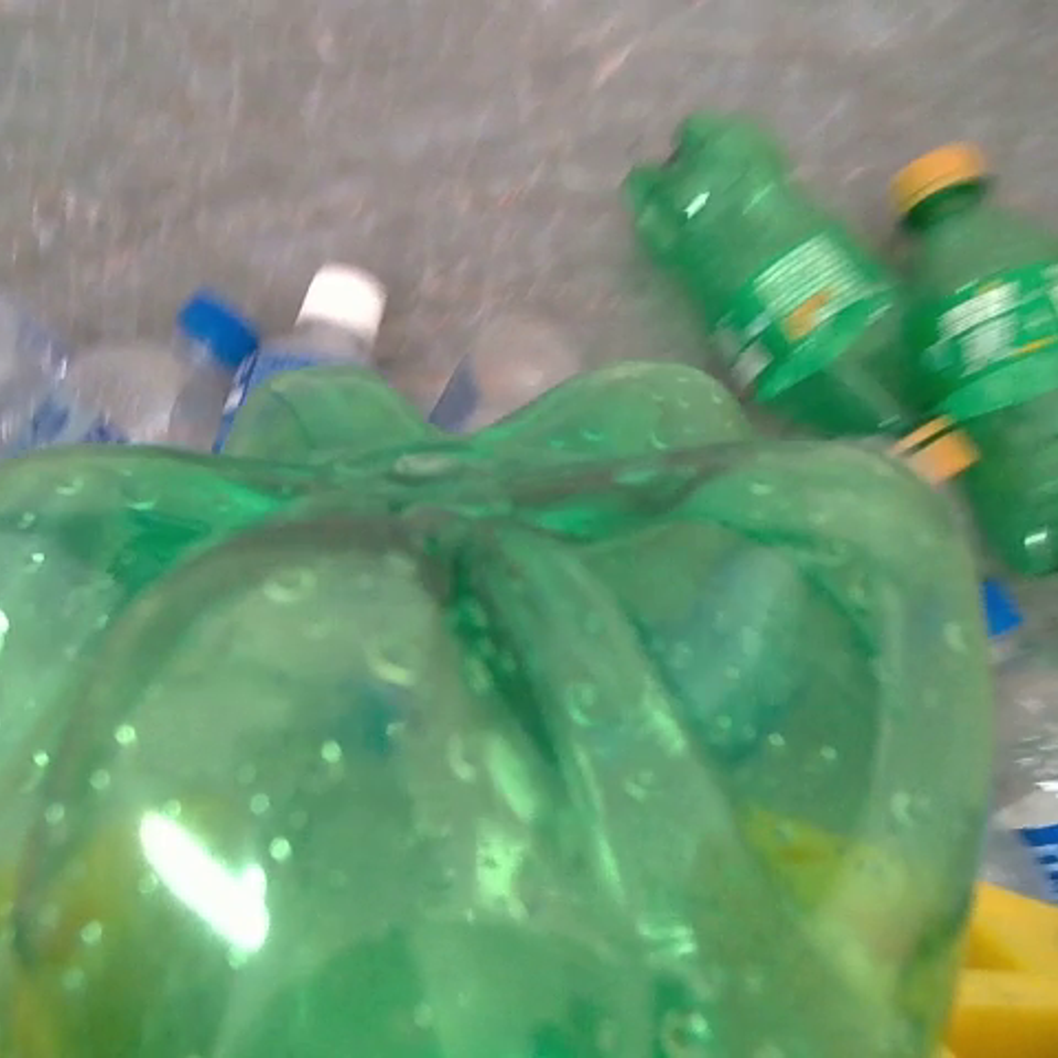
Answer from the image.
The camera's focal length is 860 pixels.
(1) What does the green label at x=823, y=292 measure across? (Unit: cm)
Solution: 3.9 centimetres
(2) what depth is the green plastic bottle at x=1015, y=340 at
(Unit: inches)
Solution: It's 11.2 inches away.
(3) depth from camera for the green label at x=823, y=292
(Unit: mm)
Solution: The camera is 291 millimetres from the green label at x=823, y=292.
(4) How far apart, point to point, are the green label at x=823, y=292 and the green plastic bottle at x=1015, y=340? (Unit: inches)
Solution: About 2.5 inches, straight-line.
